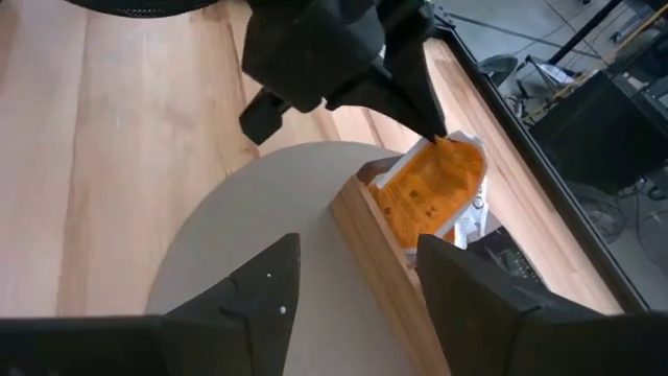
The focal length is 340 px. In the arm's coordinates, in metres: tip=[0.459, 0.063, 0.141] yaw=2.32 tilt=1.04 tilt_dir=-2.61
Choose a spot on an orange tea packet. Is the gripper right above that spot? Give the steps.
Orange tea packet: at (425, 192)
Going straight down, the gripper lands at: (267, 345)
Error right in the picture ~ 0.074 m
Error up in the picture ~ 0.080 m
Picture right, in the arm's axes = (cos(yaw), sin(yaw)) = (cos(2.32), sin(2.32)) = (-0.681, 0.732)
Picture up, in the arm's axes = (-sin(yaw), cos(yaw)) = (-0.732, -0.681)
Move = error right * picture right + error up * picture up = 0.074 * (-0.681, 0.732) + 0.080 * (-0.732, -0.681) = (-0.109, 0.000) m
Target = tip + move = (0.459, 0.063) + (-0.109, 0.000) = (0.350, 0.063) m
Distance to move = sqrt((-0.109)**2 + 0.000**2) = 0.109 m
Lined up (within 0.02 m)? 0.109 >= 0.02, so no
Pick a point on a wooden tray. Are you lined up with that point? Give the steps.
Wooden tray: at (388, 272)
Going straight down, the gripper lands at: (267, 345)
Error right in the picture ~ 0.079 m
Error up in the picture ~ 0.051 m
Picture right, in the arm's axes = (cos(yaw), sin(yaw)) = (cos(2.32), sin(2.32)) = (-0.681, 0.732)
Picture up, in the arm's axes = (-sin(yaw), cos(yaw)) = (-0.732, -0.681)
Move = error right * picture right + error up * picture up = 0.079 * (-0.681, 0.732) + 0.051 * (-0.732, -0.681) = (-0.091, 0.023) m
Target = tip + move = (0.459, 0.063) + (-0.091, 0.023) = (0.368, 0.086) m
Distance to move = sqrt((-0.091)**2 + 0.023**2) = 0.094 m
Lined up (within 0.02 m)? 0.094 >= 0.02, so no
